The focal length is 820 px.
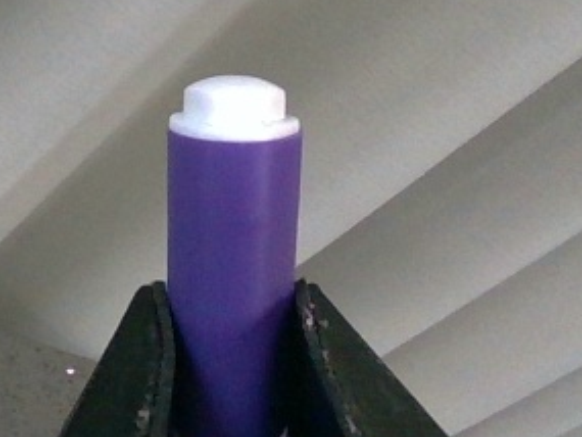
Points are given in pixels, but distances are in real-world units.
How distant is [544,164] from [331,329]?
40.9 cm

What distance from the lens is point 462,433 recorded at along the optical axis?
2.404ft

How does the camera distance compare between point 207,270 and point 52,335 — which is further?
point 52,335

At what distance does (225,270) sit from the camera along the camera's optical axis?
88mm

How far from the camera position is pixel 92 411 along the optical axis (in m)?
0.075

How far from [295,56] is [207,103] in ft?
1.024

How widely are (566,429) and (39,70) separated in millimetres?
620

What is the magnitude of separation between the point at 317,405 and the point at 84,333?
418 mm

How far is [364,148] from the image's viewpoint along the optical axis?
1.332 ft

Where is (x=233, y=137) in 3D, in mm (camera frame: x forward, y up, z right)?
(85, 8, -6)

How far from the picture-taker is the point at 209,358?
0.090m

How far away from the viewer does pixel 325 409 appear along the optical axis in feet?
0.262

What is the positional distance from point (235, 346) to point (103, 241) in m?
0.370

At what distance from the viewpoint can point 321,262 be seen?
20.26 inches

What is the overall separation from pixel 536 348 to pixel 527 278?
0.229 ft

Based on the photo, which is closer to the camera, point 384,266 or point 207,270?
point 207,270

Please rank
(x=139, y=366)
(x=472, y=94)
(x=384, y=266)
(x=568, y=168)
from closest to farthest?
(x=139, y=366)
(x=472, y=94)
(x=568, y=168)
(x=384, y=266)

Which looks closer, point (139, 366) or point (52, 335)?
point (139, 366)

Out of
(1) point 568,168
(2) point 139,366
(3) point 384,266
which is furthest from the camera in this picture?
(3) point 384,266

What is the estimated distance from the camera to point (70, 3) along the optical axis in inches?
11.74

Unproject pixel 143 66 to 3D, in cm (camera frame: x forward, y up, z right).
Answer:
(32.1, 6.1, -5.9)

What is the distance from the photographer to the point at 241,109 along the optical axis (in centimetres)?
8.6

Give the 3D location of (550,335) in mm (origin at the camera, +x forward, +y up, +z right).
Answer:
(616, -80, 177)
